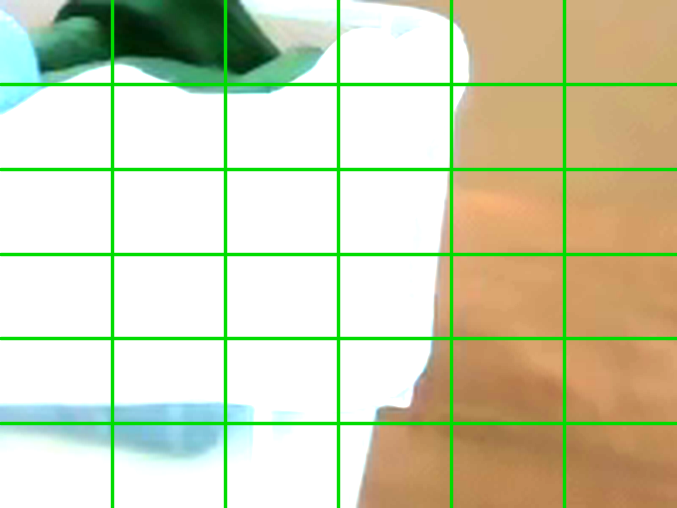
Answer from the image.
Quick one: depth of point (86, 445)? 261mm
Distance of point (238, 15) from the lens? 446mm
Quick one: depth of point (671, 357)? 484mm
